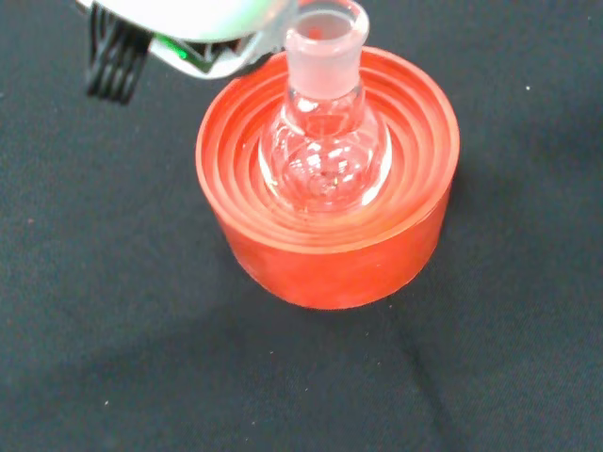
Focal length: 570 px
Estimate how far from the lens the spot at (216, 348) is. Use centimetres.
22.3
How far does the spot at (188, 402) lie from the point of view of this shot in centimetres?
21.4
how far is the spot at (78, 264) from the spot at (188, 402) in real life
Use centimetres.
8.1
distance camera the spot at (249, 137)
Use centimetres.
22.7
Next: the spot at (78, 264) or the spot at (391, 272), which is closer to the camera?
spot at (391, 272)
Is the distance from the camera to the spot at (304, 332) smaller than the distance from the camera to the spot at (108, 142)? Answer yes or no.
Yes
